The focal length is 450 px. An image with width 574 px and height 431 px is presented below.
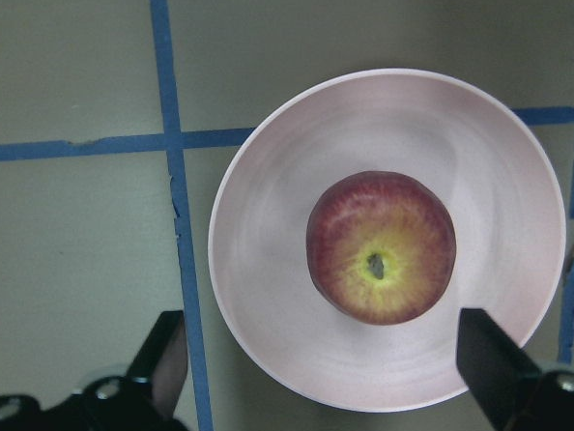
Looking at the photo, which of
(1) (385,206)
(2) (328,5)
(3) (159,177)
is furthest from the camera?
(3) (159,177)

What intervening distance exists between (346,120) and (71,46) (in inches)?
6.31

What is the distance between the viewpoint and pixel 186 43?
25.2 centimetres

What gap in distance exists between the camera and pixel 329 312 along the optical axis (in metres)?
0.285

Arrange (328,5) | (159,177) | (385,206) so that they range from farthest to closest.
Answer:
1. (159,177)
2. (328,5)
3. (385,206)

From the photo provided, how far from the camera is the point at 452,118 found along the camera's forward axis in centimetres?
24.4

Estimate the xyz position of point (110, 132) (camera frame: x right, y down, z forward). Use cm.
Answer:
(-10.3, -4.8, 26.4)

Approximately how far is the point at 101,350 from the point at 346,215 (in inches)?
7.71

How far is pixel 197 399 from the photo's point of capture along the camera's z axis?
0.306 meters

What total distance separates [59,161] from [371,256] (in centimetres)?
19.2

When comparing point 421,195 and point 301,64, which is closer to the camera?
point 421,195

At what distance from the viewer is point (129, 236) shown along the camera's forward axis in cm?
27.9

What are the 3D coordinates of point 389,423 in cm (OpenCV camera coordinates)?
(7.0, 14.2, 30.8)

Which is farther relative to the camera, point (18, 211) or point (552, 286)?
point (18, 211)

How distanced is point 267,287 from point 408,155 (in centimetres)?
11.5

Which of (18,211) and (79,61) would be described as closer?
(79,61)

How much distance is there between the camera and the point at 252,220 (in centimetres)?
26.5

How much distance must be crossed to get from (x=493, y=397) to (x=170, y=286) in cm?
21.1

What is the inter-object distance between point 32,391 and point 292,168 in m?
0.233

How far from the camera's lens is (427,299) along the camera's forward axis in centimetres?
20.6

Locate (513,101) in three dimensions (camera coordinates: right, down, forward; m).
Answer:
(0.130, -0.065, 0.257)

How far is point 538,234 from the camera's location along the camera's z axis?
10.07 inches

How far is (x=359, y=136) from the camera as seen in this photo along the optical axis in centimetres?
25.7
